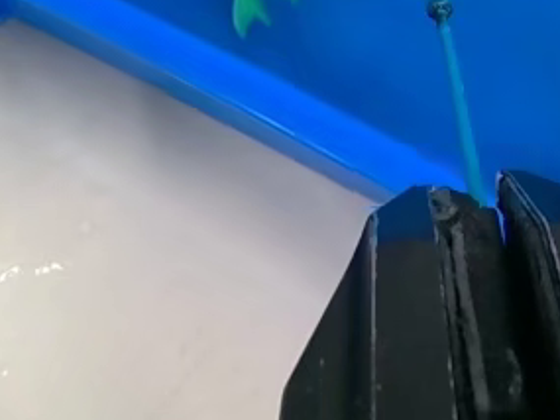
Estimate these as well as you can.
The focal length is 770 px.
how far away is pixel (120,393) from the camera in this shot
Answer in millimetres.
Maybe 247 mm.
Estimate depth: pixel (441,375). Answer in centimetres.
That's 5.9 cm.
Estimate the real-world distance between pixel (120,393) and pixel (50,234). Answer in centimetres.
Estimated: 5.8 cm.
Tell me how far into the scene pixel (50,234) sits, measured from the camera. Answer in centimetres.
It's roughly 26.8 cm from the lens.
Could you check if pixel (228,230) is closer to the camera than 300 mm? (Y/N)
Y
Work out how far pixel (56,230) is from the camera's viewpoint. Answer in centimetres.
Roughly 26.7 cm.
